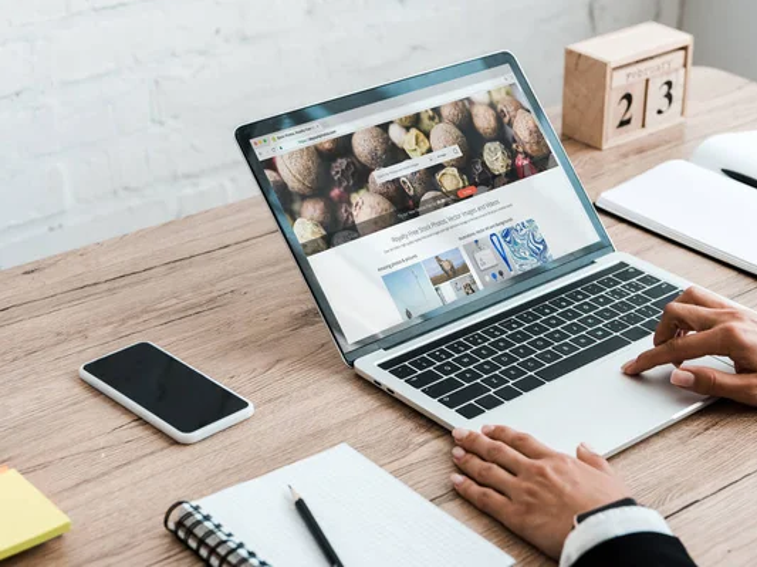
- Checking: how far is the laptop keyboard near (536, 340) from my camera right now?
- 132.0 cm
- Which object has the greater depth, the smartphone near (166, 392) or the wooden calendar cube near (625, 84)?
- The wooden calendar cube
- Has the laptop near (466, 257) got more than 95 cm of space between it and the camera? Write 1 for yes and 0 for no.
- 1
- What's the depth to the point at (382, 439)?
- 122.8 cm
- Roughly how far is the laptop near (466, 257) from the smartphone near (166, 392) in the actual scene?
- 26.6 cm
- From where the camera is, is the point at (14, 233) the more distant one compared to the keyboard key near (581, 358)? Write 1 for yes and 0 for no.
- 1
